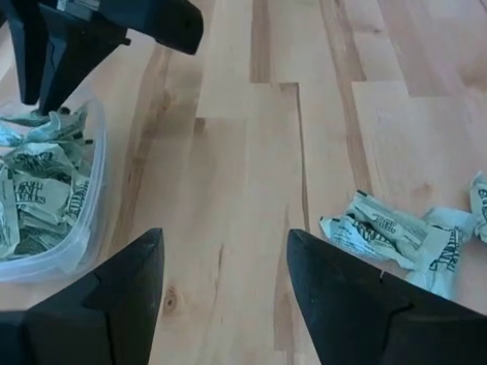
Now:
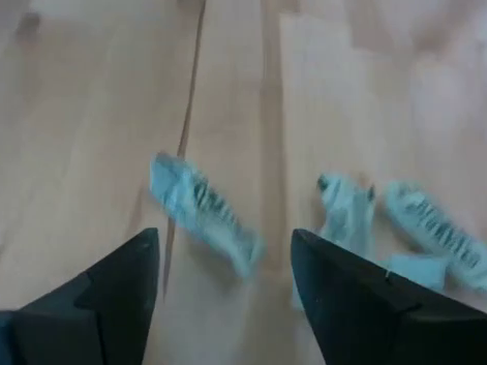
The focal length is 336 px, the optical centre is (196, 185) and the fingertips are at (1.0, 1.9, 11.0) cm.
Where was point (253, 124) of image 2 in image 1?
[346, 164]
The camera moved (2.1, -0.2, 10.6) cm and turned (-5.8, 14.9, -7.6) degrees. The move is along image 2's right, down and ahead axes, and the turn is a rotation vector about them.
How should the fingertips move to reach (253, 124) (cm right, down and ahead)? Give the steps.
Same point in image 1: (346, 164)
Lens distortion: small
Without the rotation = (346, 164) rotated by (5.8, -14.9, 7.6) degrees = (255, 146)
Shift in y = 146 − 124 = 22 px
Pixels from centre = 146 − 185 = -39 px
Depth = (focal length × move down − pixels from centre × move ahead) ÷ shift = (336 × (-0.2) − (-39) × 10.6) ÷ 22 = (-67.2 − (-413.4)) ÷ 22 = 346.2 ÷ 22 = 15.7 cm
Right of the camera = (x − centre x) × depth ÷ focal length = (253 − 196) × 15.7 ÷ 336 = 2.7 cm
Down from the camera = (y − centre y) × depth ÷ focal length = (124 − 185) × 15.7 ÷ 336 = -2.9 cm
Offset = (right, down, depth) − fingertips = (2.7, -2.9, 15.7) − (1.0, 1.9, 11.0) = (1.7, -4.8, 4.7) cm
Between the fingers? no
